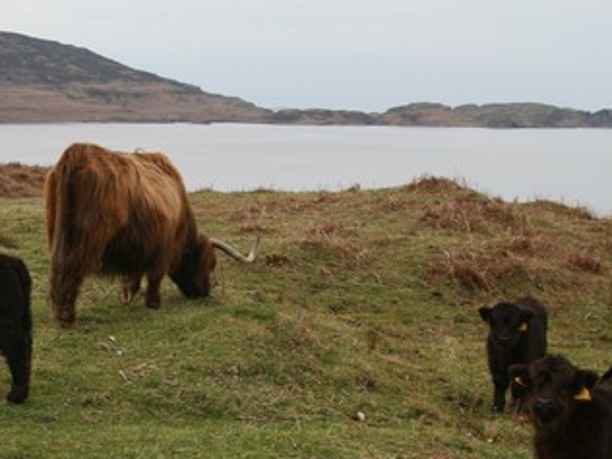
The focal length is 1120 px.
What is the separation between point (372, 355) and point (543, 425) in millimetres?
5425

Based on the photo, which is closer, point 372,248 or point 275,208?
point 372,248

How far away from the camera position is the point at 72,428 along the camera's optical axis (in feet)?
28.2

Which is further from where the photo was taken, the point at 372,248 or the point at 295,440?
the point at 372,248

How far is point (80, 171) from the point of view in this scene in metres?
11.4

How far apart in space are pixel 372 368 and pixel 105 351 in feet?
9.04

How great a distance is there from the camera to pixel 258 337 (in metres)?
11.5

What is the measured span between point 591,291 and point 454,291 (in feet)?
7.62

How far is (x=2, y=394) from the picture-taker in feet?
30.9

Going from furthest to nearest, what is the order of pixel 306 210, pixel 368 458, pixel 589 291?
pixel 306 210
pixel 589 291
pixel 368 458

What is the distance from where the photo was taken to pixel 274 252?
16.4 metres

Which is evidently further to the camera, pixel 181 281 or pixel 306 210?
pixel 306 210

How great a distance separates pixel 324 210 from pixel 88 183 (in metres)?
10.2

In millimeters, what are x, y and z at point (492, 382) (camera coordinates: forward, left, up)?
(11792, -1899, -1584)

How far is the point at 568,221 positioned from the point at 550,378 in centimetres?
1570

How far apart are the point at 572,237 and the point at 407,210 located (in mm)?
2841

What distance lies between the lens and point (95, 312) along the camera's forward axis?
12617mm

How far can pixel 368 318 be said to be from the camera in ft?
48.5

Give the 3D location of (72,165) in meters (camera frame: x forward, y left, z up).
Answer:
(11.39, 2.40, 0.67)

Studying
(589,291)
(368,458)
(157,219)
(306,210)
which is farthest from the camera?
(306,210)

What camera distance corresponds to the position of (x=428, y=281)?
1662 cm

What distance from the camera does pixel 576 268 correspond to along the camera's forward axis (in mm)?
18252

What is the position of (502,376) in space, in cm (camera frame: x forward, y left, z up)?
(1102, -186, -142)
